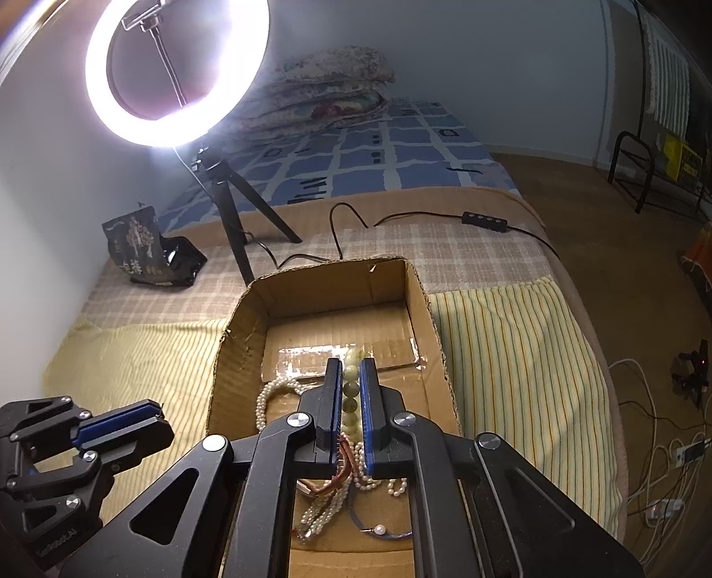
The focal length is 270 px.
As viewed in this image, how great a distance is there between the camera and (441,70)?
0.99 metres

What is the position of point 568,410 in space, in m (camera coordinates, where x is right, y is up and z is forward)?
(0.196, -0.103, 0.172)

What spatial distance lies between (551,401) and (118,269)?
848 millimetres

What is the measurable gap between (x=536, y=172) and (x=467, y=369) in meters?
1.45

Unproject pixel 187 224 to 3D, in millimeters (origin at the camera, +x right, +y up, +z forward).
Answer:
(-413, 181, 590)

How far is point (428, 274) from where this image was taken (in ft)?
1.04

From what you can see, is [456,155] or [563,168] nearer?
[456,155]

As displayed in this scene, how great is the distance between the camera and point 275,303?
28.7 cm

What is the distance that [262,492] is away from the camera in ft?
0.16

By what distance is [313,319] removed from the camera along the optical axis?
29.4 centimetres

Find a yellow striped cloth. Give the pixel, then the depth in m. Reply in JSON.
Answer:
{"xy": [511, 338], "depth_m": 0.234}

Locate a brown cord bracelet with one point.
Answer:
(334, 480)

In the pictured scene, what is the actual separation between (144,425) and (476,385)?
24.3 cm

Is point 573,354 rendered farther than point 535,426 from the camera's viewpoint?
Yes

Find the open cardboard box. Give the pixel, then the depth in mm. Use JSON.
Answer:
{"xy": [331, 289], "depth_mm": 280}

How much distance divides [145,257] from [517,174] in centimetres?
152.1

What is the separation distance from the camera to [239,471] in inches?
2.46

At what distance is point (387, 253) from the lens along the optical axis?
0.35 m

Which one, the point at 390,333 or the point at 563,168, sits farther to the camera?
the point at 563,168

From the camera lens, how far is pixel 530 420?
7.09 inches

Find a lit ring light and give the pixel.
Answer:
(178, 76)
